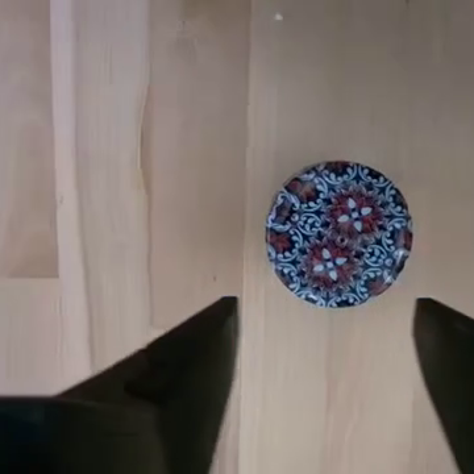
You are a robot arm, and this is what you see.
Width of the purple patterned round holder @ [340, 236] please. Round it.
Probably around 6 centimetres.

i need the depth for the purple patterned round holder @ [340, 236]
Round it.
About 18 centimetres.

